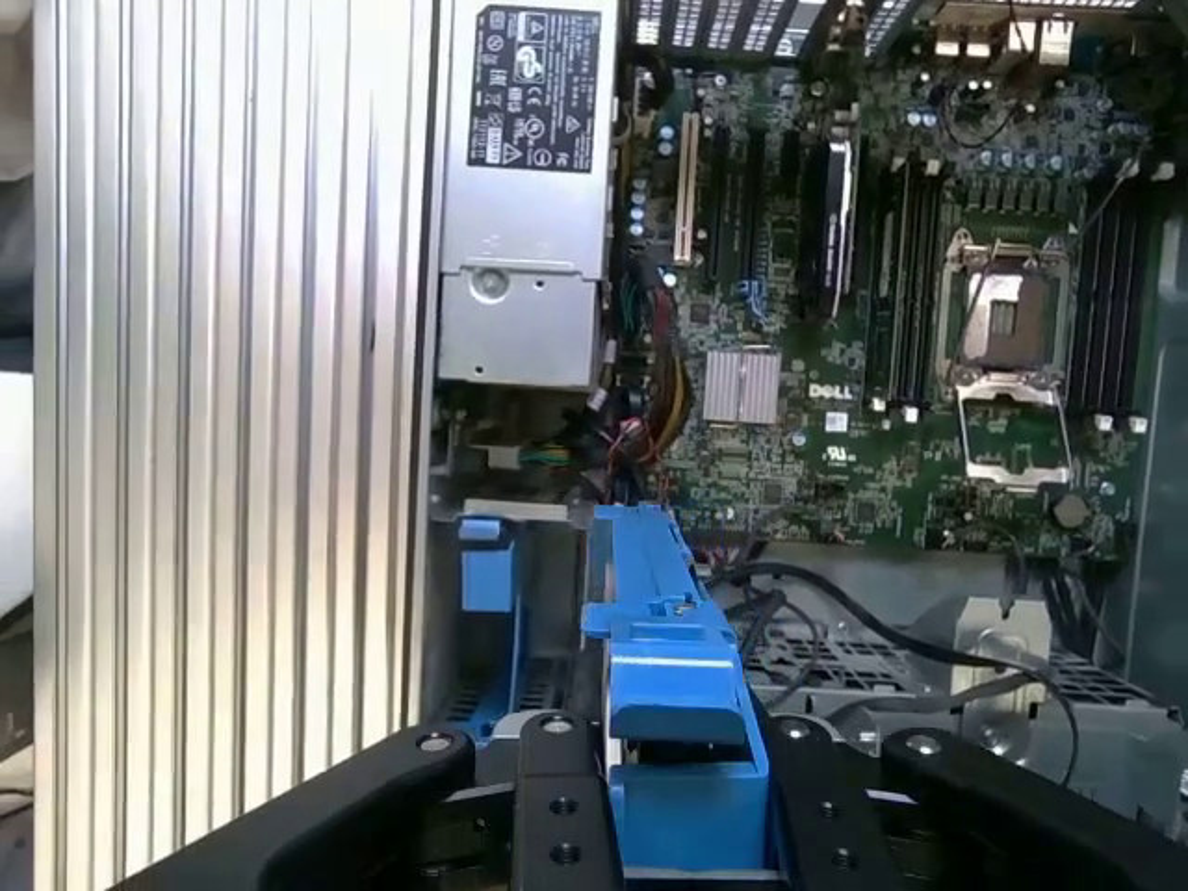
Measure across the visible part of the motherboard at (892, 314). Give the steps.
Actual span ≈ 28.7 cm
Opposite edges: (885, 545), (901, 66)
Span in the image = √((901 - 885)² + (545 - 66)²) = 479 px
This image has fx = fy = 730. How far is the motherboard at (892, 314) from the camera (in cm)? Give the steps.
Distance = focal length · actual span / span in the image = 730 · 28.7 / 479 = 43.7 cm
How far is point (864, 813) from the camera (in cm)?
8.3
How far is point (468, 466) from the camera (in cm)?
32.7
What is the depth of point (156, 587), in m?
0.48
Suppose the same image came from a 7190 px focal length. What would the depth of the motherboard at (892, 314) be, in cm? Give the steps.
Distance = focal length · actual span / span in the image = 7190 · 28.7 / 479 = 430.8 cm
